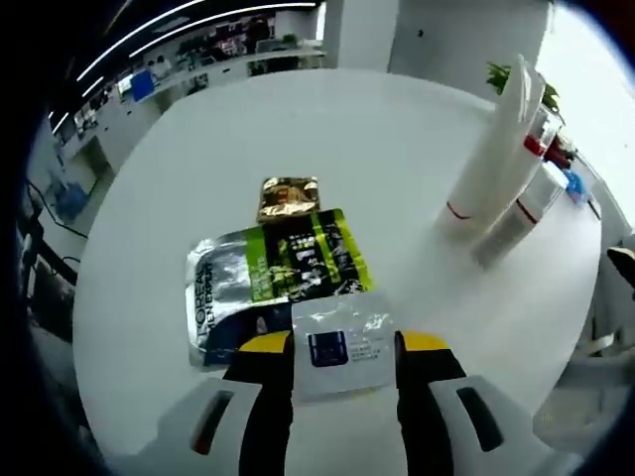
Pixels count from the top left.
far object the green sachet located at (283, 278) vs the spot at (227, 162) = spot at (227, 162)
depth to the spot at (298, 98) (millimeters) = 401
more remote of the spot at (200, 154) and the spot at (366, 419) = spot at (200, 154)
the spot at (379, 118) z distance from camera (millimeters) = 353
